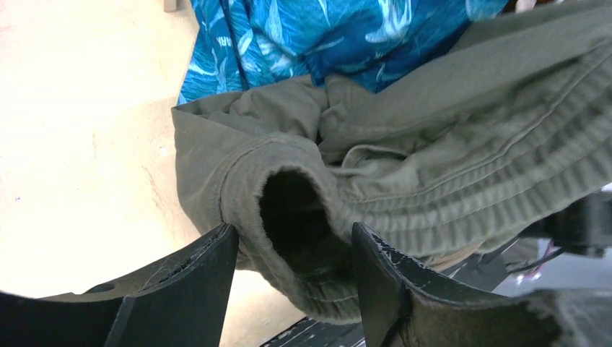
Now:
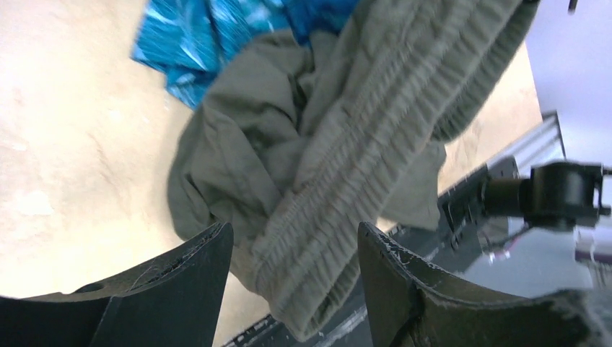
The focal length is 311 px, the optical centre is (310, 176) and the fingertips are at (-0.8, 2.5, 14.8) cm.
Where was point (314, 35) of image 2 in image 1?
[329, 78]
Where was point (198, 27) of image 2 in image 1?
[230, 78]
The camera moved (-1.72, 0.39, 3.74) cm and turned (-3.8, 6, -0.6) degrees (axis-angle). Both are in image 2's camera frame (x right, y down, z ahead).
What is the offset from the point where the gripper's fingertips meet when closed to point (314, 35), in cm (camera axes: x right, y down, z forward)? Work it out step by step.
Same point in image 1: (329, 78)
Lens distortion: small
Corrected for the turn = (329, 78) rotated by (3.8, -6, 0.6) degrees = (298, 55)
Shift in y = 55 - 35 = 20 px
Pixels from centre = 55 - 176 = -121 px
Depth = (focal length * move down - pixels from centre * move ahead) / shift = (311 * 0.39 - (-121) * 3.74) / 20 = (121.29 - (-452.54)) / 20 = 573.83 / 20 = 28.7 cm
Right of the camera = (x - centre x) * depth / focal length = (314 - 310) * 28.7 / 311 = 0.4 cm
Down from the camera = (y - centre y) * depth / focal length = (35 - 176) * 28.7 / 311 = -13.0 cm
From the fingertips = (right, down, depth) - fingertips = (0.4, -13.0, 28.7) - (-0.8, 2.5, 14.8) = (1.2, -15.5, 13.9) cm
Between the fingers? no
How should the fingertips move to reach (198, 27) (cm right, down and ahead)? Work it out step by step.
Same point in image 1: (230, 78)
Lens distortion: small
Corrected for the turn = (230, 78) rotated by (3.8, -6, 0.6) degrees = (193, 50)
Shift in y = 50 - 27 = 23 px
Pixels from centre = 50 - 176 = -126 px
Depth = (focal length * move down - pixels from centre * move ahead) / shift = (311 * 0.39 - (-126) * 3.74) / 23 = (121.29 - (-471.24)) / 23 = 592.53 / 23 = 25.8 cm
Right of the camera ~ -9.4 cm
Down from the camera ~ -12.5 cm
From the fingertips = (right, down, depth) - fingertips = (-9.4, -12.5, 25.8) - (-0.8, 2.5, 14.8) = (-8.6, -15.0, 11.0) cm
Between the fingers? no
